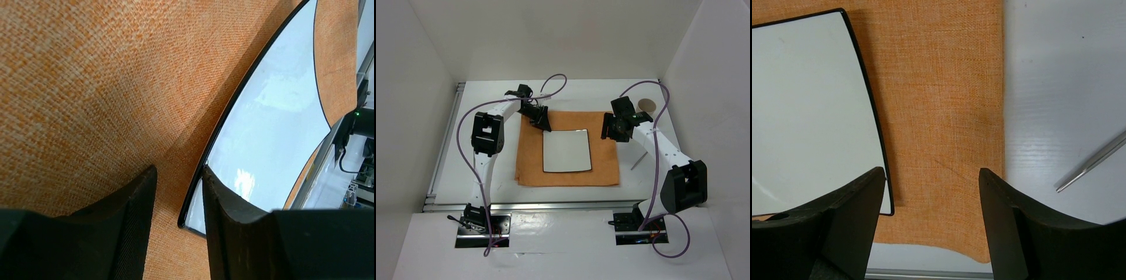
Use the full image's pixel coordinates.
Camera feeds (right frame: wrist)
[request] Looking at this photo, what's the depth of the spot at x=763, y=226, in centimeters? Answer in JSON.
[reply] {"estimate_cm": 6}
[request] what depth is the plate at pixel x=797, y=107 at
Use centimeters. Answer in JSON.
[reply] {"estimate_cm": 27}
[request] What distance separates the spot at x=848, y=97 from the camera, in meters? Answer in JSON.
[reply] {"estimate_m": 0.25}
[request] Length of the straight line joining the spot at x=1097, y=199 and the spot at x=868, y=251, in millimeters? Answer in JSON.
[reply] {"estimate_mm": 256}
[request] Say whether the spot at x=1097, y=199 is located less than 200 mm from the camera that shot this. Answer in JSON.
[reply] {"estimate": false}
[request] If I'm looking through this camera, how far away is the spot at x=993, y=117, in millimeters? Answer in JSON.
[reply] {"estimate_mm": 229}
